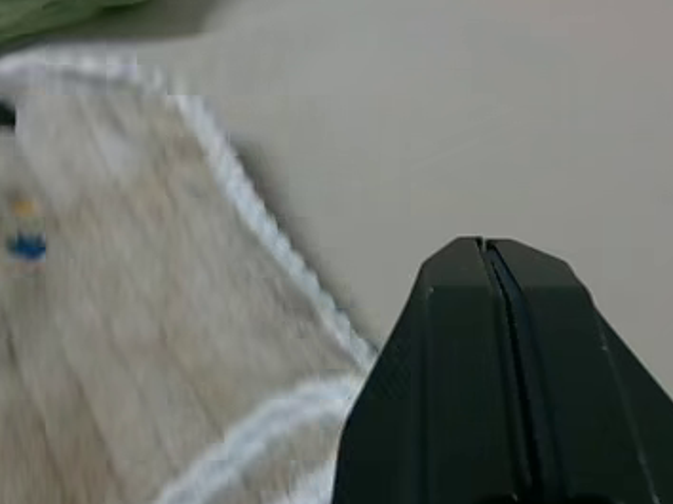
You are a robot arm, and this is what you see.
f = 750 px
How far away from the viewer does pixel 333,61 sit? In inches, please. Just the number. 14.5
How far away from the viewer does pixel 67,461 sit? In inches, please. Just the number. 7.8
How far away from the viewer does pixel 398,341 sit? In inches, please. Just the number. 2.9
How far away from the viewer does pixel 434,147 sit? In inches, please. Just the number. 11.9
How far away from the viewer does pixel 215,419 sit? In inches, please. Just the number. 8.1
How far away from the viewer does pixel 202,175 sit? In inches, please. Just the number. 11.7
